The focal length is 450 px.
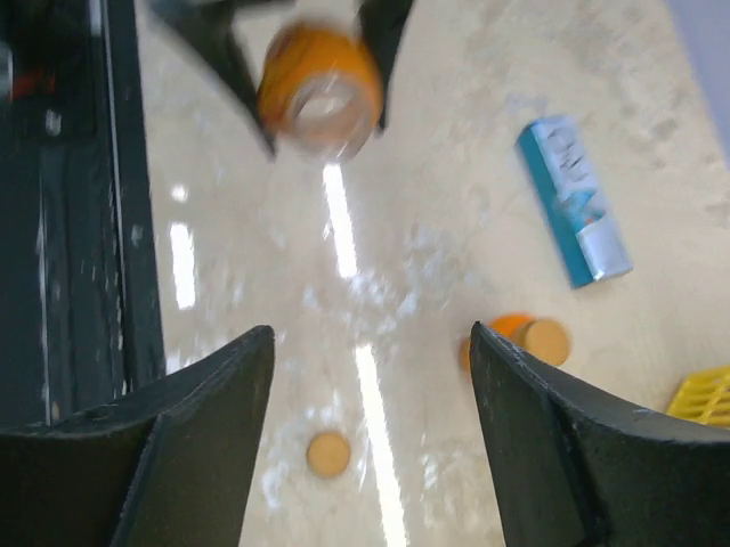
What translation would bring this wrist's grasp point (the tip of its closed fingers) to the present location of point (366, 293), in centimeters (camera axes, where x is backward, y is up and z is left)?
(-30.7, 0.5, 0.6)

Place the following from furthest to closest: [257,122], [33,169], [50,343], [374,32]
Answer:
[33,169] → [50,343] → [257,122] → [374,32]

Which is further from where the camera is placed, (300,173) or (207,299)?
(300,173)

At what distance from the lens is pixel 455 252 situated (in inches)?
18.96

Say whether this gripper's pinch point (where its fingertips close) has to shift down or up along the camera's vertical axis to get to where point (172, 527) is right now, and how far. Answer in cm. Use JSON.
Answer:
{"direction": "down", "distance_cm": 2.4}

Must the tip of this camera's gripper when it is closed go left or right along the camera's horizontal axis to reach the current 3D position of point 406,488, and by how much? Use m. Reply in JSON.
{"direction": "right", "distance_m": 0.032}

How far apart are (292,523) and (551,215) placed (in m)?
0.409

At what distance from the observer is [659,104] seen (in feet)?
1.885

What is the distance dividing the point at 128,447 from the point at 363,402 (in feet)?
1.253

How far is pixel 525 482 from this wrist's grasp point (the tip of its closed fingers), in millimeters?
69

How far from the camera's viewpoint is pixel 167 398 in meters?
0.085

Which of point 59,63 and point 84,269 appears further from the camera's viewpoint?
point 59,63

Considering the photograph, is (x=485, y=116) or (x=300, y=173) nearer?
(x=300, y=173)

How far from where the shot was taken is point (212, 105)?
0.479m

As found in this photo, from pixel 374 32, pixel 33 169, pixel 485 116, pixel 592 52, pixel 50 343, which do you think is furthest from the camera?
pixel 592 52

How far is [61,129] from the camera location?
1.446 ft

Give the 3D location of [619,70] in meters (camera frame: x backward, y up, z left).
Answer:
(-0.577, 0.274, -0.320)

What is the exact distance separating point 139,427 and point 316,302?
38.1cm

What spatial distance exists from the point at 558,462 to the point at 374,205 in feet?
1.376

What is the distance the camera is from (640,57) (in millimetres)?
588

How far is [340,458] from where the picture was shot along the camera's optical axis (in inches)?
16.01

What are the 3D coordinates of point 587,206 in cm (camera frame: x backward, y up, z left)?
(-47.5, 7.8, -22.8)

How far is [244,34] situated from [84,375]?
395mm

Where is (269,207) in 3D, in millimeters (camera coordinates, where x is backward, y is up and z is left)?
(-462, 75, 107)

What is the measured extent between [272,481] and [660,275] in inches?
18.78

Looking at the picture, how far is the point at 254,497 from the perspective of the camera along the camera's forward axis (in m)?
0.397

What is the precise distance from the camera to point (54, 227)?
41.8cm
